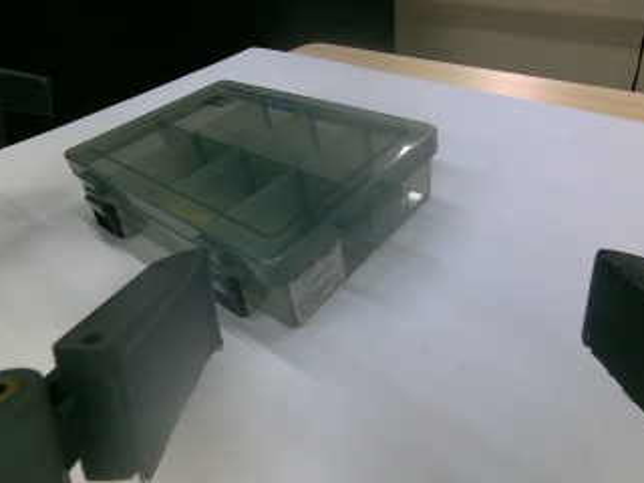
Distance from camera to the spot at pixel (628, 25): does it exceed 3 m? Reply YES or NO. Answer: NO
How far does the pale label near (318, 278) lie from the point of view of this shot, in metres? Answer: 0.211 m
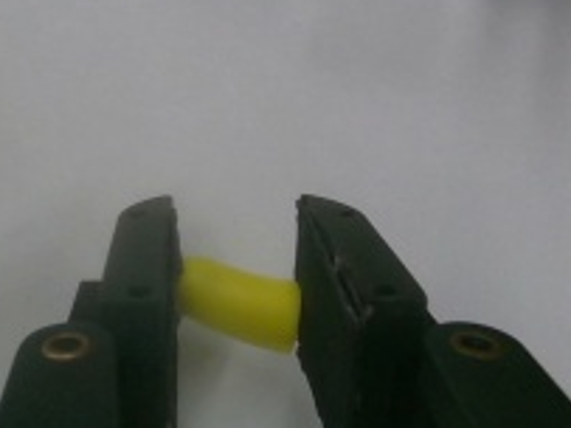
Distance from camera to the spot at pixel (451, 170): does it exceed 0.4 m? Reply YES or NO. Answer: NO
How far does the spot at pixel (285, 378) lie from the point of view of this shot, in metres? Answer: 0.126 m
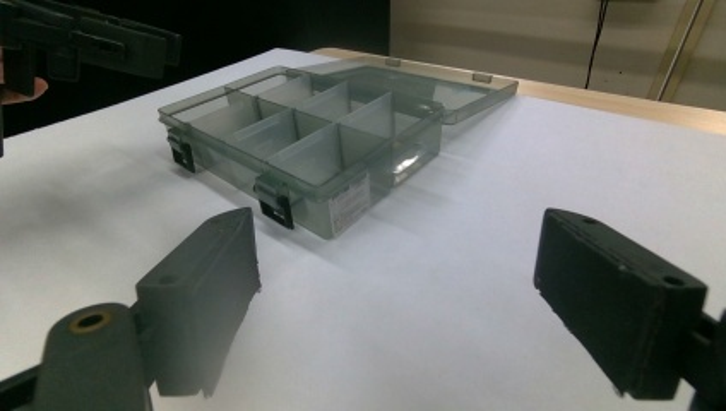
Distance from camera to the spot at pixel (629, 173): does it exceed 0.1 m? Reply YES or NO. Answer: YES
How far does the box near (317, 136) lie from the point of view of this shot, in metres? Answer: 0.247 m
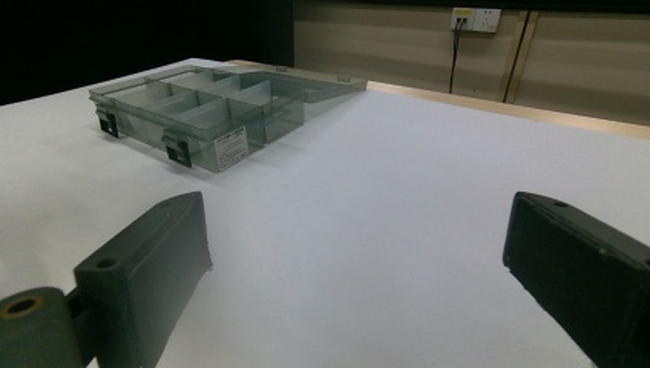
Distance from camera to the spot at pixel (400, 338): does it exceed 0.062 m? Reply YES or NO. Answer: YES
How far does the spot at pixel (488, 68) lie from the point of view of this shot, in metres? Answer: 1.330 m
